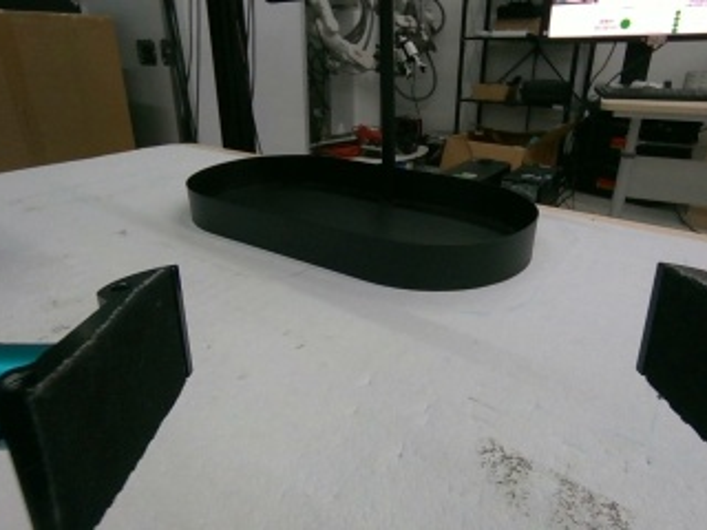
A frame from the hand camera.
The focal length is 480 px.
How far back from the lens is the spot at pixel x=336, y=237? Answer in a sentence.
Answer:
In camera coordinates, the spot at pixel x=336, y=237 has a depth of 30.0 centimetres.
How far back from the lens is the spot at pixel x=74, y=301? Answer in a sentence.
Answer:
In camera coordinates, the spot at pixel x=74, y=301 has a depth of 27.9 centimetres.
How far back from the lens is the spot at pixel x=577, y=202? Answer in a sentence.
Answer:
In camera coordinates, the spot at pixel x=577, y=202 has a depth of 211.0 centimetres.
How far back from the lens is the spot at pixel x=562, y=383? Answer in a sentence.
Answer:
In camera coordinates, the spot at pixel x=562, y=383 has a depth of 20.6 centimetres.
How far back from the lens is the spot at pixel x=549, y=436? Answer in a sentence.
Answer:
In camera coordinates, the spot at pixel x=549, y=436 has a depth of 17.8 centimetres.
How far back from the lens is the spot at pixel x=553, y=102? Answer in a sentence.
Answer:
In camera coordinates, the spot at pixel x=553, y=102 has a depth of 234.3 centimetres.
